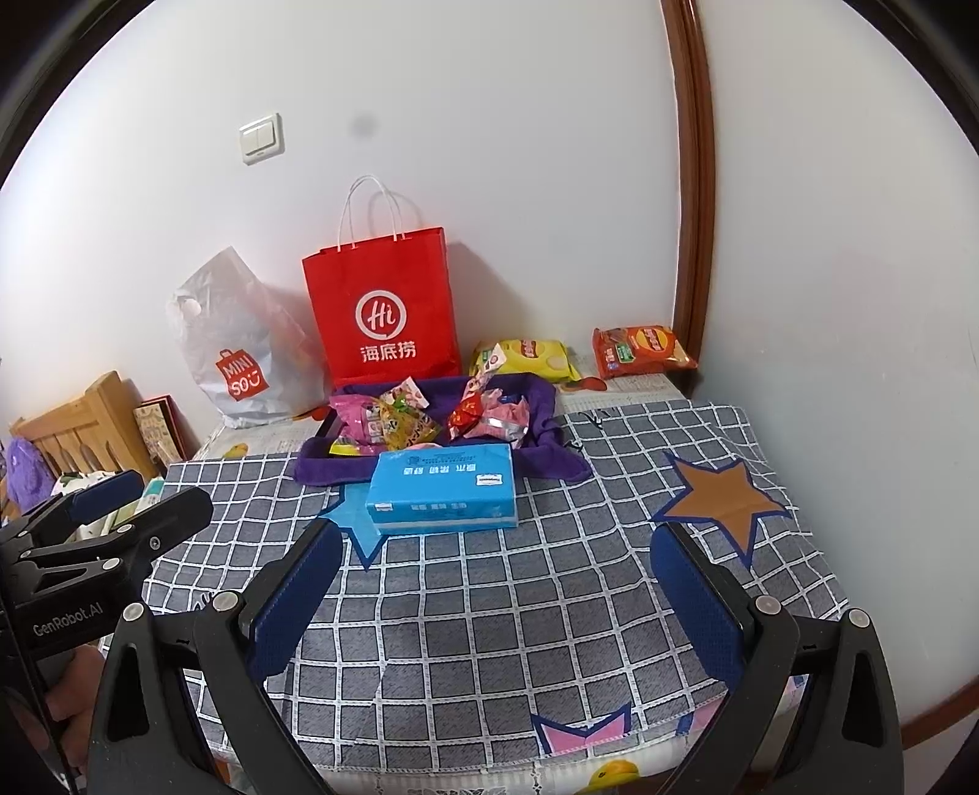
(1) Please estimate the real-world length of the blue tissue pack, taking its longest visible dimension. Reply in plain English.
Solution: 15.4 cm end to end.
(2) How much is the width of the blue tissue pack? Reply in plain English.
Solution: Around 9.3 cm, I'd say.
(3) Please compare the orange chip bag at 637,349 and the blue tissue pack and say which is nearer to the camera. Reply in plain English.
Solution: The blue tissue pack is closest.
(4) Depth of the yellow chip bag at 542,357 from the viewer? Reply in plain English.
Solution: 66.2 cm, roughly.
